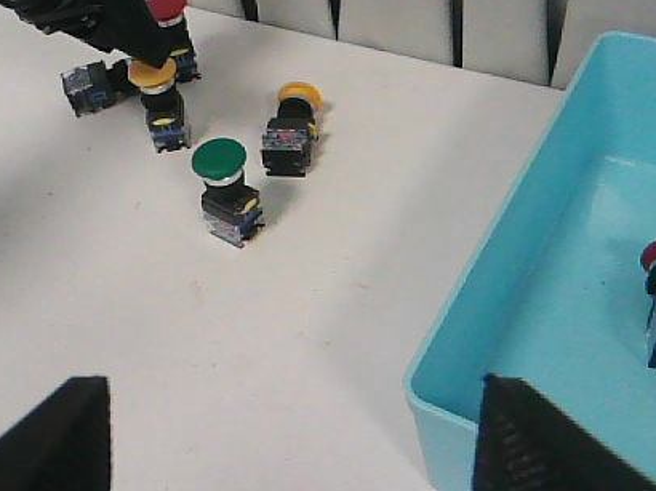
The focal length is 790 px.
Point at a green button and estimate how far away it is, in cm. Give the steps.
Position in the image: (221, 157)
Opposite edges: (192, 159), (245, 159)
Span in pixels = 245 − 192 = 53 px
Real span ≈ 3.7 cm
Depth = focal length × real span / span in pixels = 790 × 3.7 / 53 = 55.2 cm
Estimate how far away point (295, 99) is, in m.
0.641
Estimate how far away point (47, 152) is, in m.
0.684
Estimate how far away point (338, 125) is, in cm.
66.0
